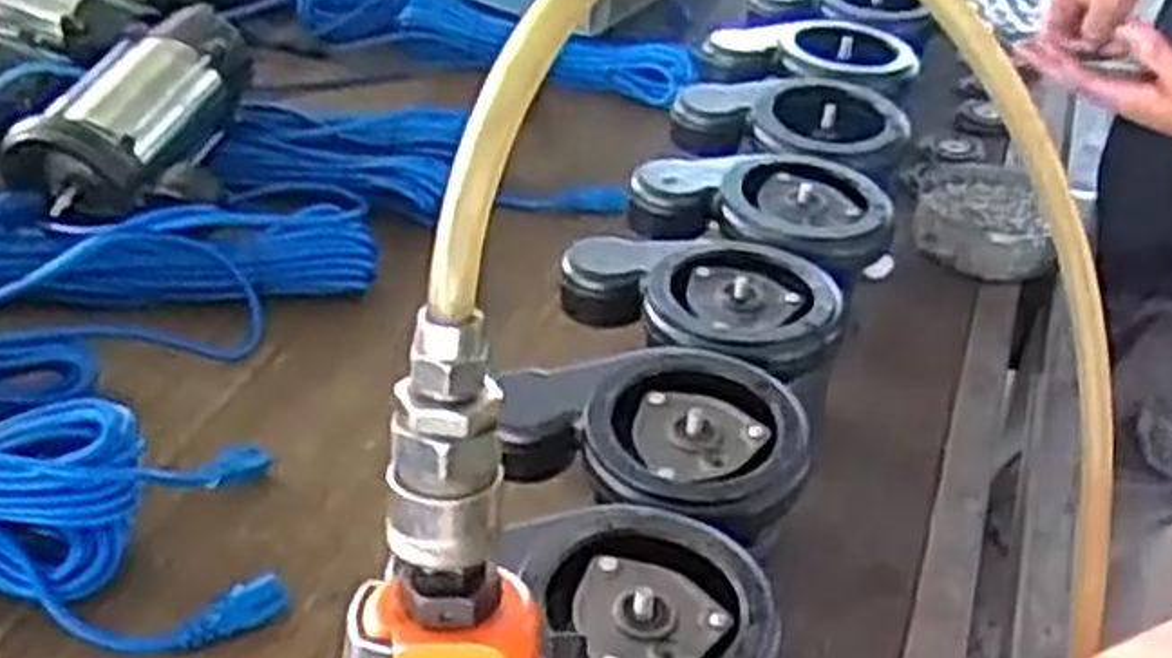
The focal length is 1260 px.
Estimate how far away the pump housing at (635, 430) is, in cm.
64.6
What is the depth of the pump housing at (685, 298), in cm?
73.7
